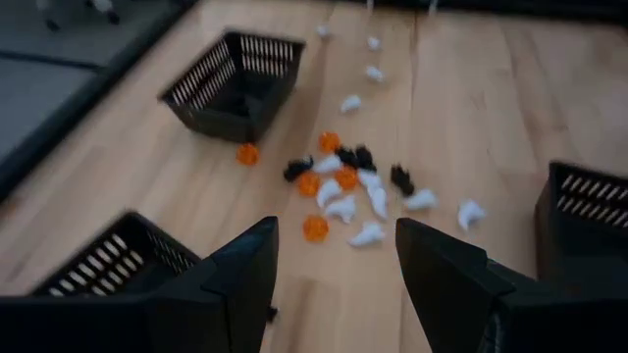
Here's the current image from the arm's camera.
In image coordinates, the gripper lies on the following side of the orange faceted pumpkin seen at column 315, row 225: right.
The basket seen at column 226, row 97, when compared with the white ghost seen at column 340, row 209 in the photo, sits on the left.
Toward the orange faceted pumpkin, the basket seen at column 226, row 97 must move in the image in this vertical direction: down.
